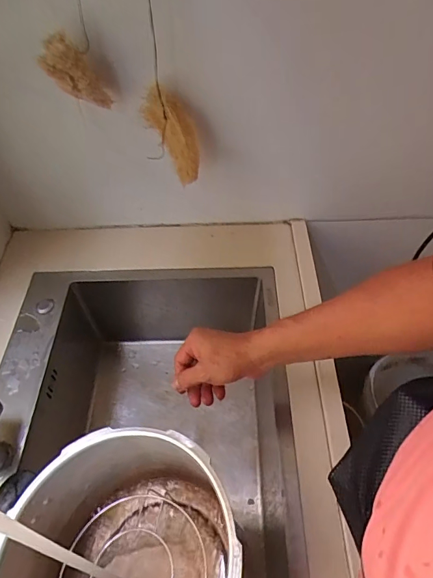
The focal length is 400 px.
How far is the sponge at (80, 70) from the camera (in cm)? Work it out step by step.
Endpoints: (43, 41), (109, 108)
Real span ≈ 12.3 cm
Span in pixels = √((109 − 43)² + (108 − 41)²) = 94 px
Distance = focal length × real span / span in pixels = 400 × 12.3 / 94 = 52.3 cm
